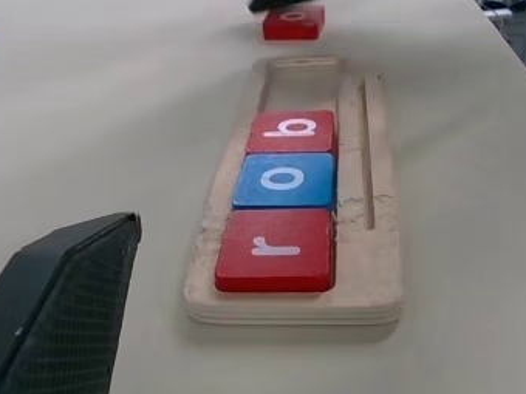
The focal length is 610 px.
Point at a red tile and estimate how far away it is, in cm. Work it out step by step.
Location: (276, 249)
Endpoints: (220, 251), (333, 251)
Apparent size = 333 - 220 = 113 px
Physical size ≈ 3.2 cm
Depth = focal length · physical size / apparent size = 610 · 3.2 / 113 = 17.3 cm
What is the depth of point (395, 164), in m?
0.224
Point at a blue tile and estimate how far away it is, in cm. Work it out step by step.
Location: (276, 181)
Endpoints: (239, 181), (334, 181)
Apparent size = 334 - 239 = 95 px
Physical size ≈ 3.2 cm
Depth = focal length · physical size / apparent size = 610 · 3.2 / 95 = 20.5 cm
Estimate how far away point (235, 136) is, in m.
0.236
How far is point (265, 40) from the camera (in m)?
0.329
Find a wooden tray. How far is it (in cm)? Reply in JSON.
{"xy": [365, 297], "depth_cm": 16.0}
